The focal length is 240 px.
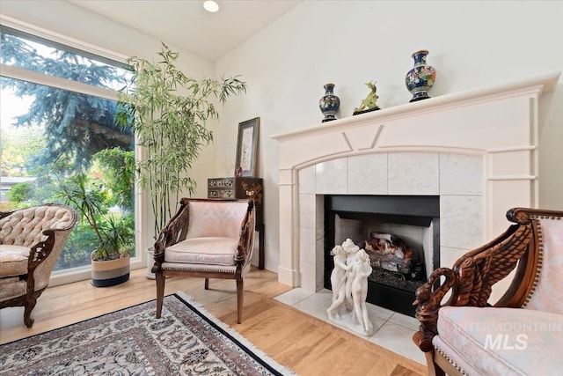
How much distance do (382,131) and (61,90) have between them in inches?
122

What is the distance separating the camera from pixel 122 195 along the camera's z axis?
9.03 feet

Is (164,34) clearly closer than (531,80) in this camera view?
No

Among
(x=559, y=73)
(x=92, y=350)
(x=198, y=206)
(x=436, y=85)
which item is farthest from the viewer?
(x=198, y=206)

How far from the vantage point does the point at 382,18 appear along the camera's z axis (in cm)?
191

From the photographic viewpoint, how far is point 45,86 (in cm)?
234

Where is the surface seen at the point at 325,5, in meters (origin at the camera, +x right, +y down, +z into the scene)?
(0.41, -1.72, 2.25)

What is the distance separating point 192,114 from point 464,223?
8.39ft

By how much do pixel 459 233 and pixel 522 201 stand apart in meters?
0.34

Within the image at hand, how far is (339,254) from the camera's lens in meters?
1.67

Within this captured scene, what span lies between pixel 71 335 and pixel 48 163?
5.78 feet

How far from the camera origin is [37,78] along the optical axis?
2264 mm

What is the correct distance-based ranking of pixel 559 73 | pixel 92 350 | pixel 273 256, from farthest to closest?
pixel 273 256 > pixel 92 350 > pixel 559 73

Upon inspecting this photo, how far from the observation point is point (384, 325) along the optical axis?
161cm

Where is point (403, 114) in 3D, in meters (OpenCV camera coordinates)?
(0.83, -0.50, 1.61)

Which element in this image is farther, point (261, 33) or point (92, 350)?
point (261, 33)

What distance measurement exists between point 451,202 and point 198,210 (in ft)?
6.30

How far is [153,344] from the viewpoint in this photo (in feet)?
4.64

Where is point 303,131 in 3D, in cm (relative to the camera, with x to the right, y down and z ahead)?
(19, -50, 213)

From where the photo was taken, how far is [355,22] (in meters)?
2.05

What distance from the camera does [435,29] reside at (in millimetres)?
1668

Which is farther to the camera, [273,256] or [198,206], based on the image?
[273,256]

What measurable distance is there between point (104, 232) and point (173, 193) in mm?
780
